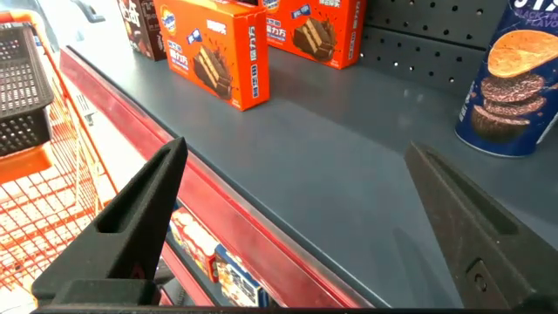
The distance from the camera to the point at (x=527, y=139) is 0.245 m.
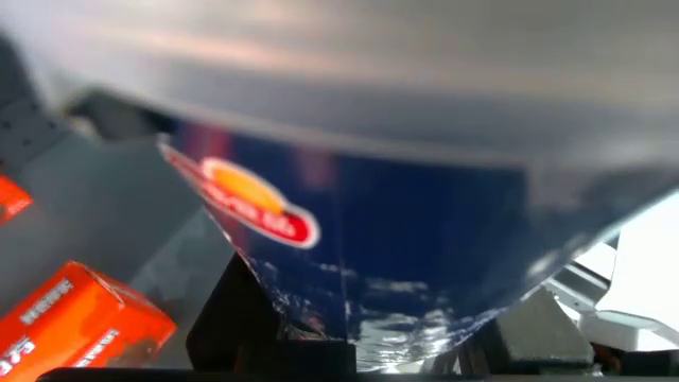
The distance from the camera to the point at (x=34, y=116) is 0.301 m.
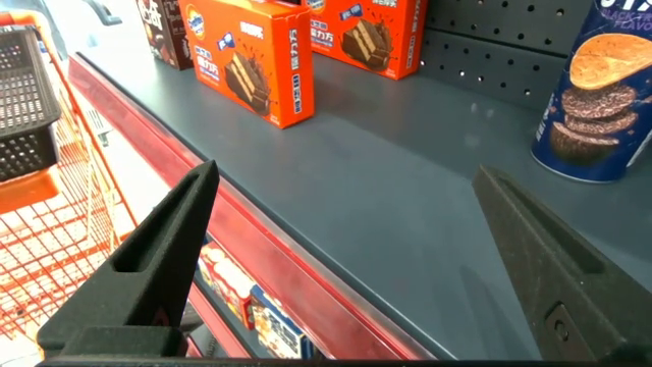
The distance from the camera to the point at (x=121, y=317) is 0.065 m.
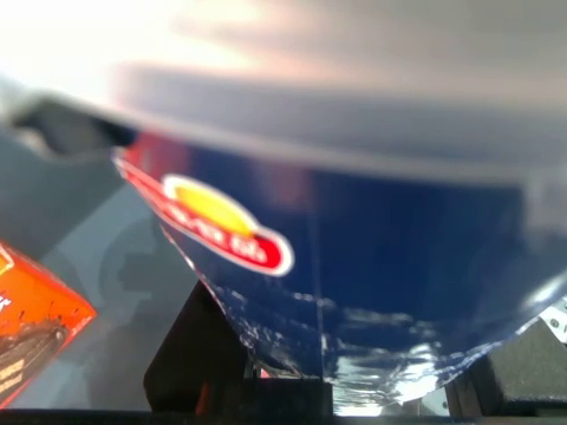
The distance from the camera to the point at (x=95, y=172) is 0.306 m.
